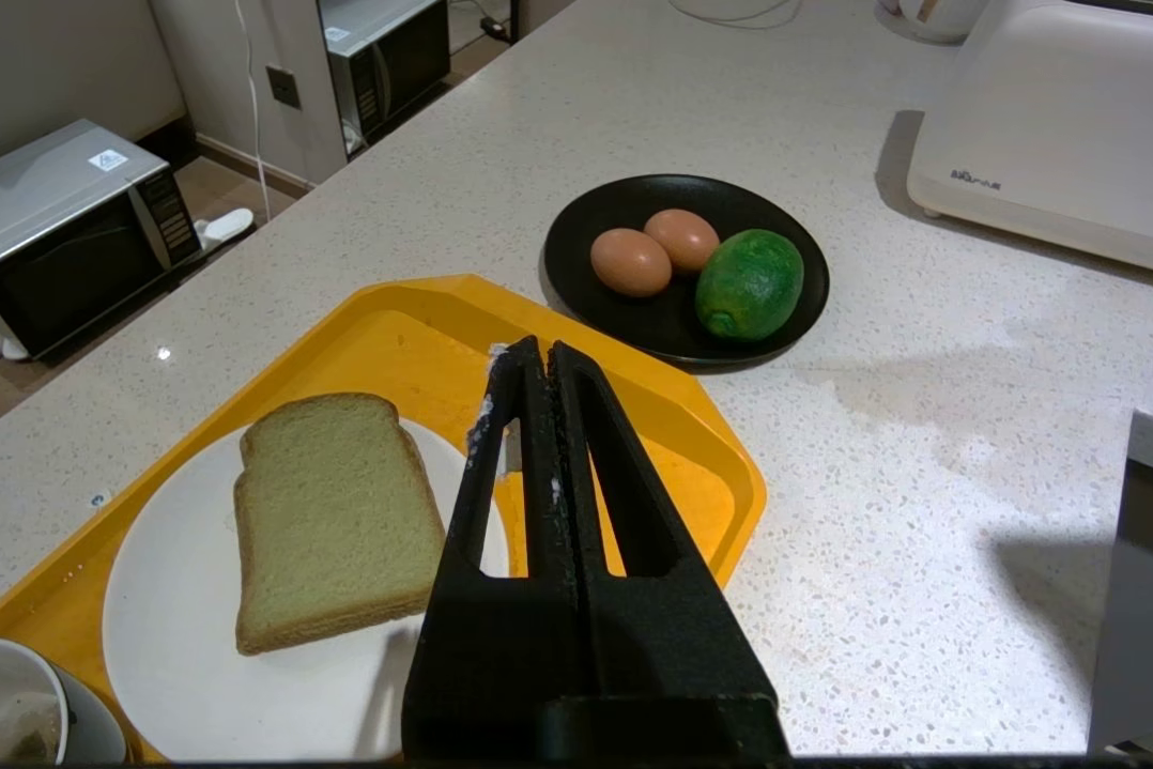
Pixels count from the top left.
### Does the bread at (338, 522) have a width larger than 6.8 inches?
no

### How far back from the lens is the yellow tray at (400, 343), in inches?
18.3 inches

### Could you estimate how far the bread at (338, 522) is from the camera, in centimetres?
35.4 centimetres

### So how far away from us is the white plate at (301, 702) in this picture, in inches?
12.4 inches

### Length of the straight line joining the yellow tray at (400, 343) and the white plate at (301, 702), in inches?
9.2 inches

